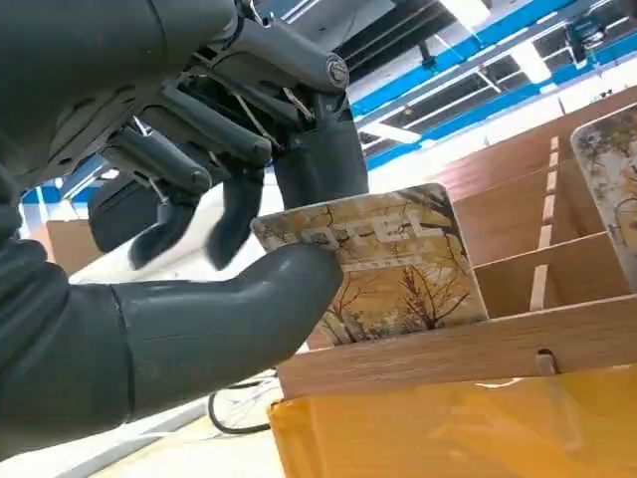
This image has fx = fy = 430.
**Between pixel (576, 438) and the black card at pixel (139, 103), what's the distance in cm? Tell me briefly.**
The camera can't see the black card from here.

